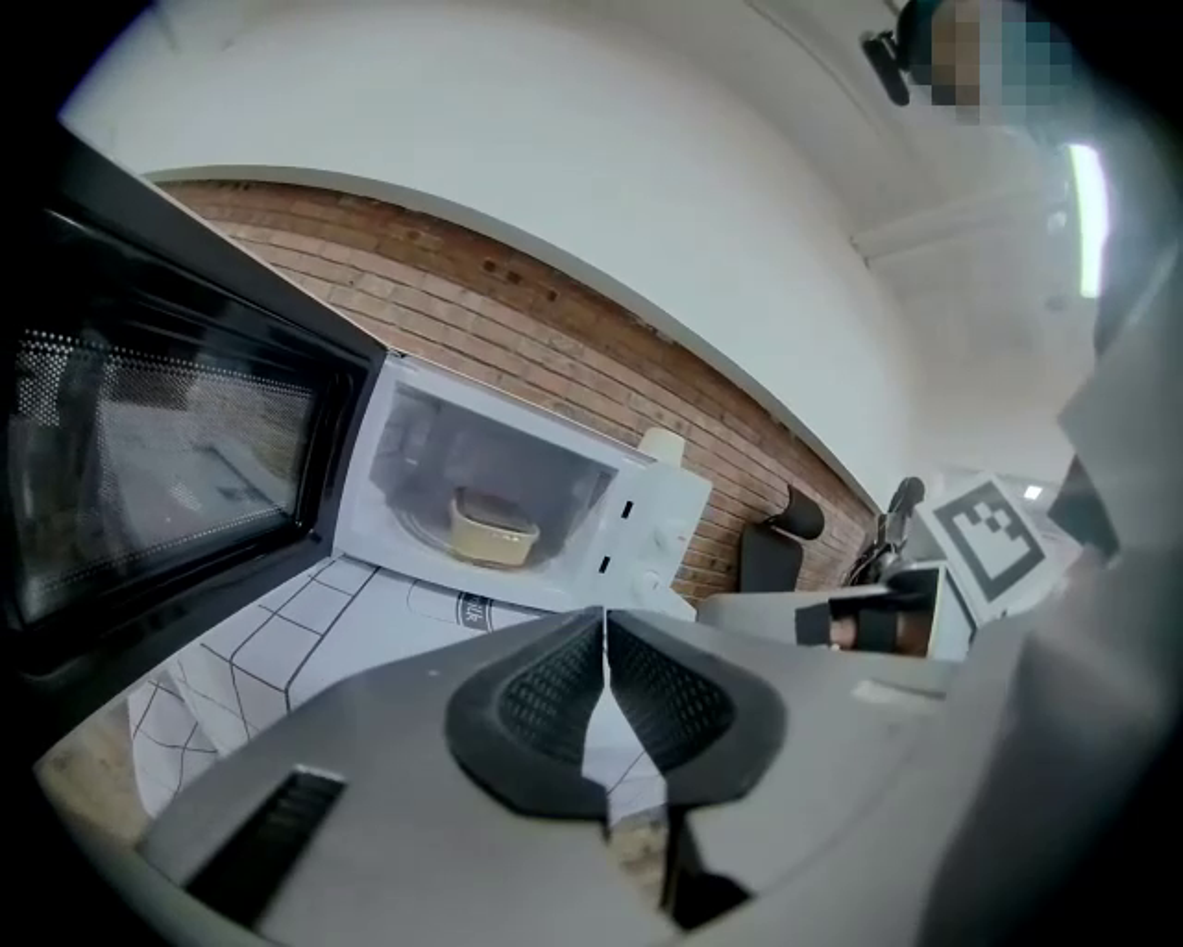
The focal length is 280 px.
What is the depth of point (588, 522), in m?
0.380
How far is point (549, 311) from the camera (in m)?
0.707
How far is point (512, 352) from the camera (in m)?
0.693
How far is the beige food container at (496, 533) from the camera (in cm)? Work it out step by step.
Physical size ≈ 10.7 cm
Edge pixels: (450, 518), (533, 544)
Apparent size = √((533 - 450)² + (544 - 518)²) = 87 px
Distance from the camera = focal length × physical size / apparent size = 280 × 10.7 / 87 = 34.4 cm
